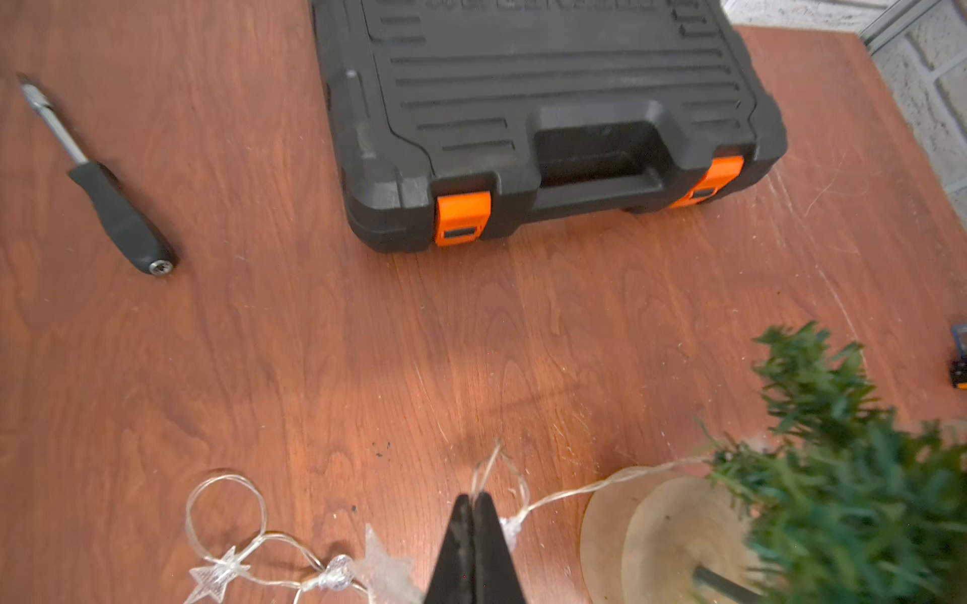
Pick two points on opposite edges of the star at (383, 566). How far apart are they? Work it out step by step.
Actual span ~ 3.6 cm
Opposite edges: (354, 576), (411, 558)
Apparent span = sqrt((411 - 354)**2 + (576 - 558)**2) = 60 px
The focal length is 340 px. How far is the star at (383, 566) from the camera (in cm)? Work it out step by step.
Distance = focal length * actual span / apparent span = 340 * 3.6 / 60 = 20.4 cm
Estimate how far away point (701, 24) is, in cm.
30.3
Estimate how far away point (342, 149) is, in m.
0.209
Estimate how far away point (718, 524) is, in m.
0.213
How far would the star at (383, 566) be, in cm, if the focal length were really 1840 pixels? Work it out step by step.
Distance = focal length * actual span / apparent span = 1840 * 3.6 / 60 = 110.4 cm
